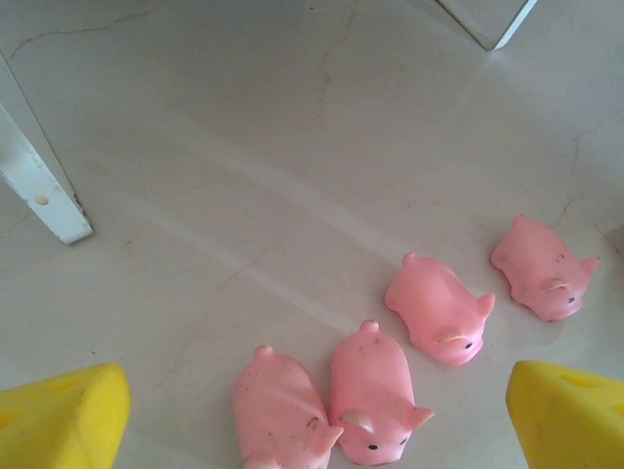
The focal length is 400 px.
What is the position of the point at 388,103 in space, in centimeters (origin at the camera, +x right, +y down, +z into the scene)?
(4.5, -7.7, 23.2)

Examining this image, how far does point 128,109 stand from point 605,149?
28.6cm

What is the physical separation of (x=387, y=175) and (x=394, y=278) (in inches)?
2.50

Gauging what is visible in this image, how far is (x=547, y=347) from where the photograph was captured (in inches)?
7.23

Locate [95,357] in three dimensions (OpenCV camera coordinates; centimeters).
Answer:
(-8.1, 4.6, 14.6)

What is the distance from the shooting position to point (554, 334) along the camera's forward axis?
0.187 meters

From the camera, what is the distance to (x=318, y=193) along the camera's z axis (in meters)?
0.196

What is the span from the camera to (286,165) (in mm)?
200

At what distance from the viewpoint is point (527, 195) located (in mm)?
222

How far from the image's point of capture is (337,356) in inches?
5.82

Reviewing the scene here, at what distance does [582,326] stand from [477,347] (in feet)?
0.244

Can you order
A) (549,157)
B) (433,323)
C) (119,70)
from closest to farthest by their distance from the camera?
(433,323) → (119,70) → (549,157)

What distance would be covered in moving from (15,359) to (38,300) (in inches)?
0.87

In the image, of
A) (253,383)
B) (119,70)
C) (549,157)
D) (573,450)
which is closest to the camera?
(573,450)

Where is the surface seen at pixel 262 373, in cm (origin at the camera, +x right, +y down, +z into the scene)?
(-1.7, 4.7, 13.3)

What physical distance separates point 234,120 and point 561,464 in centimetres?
18.8

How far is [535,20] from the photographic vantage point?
301 mm

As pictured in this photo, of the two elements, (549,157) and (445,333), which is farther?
(549,157)

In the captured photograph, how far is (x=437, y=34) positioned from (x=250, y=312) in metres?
0.229

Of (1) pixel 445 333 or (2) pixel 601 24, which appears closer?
(1) pixel 445 333

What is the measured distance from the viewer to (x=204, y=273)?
16.8cm

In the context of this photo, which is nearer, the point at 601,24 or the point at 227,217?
the point at 227,217

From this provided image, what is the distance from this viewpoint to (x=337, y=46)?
0.804ft
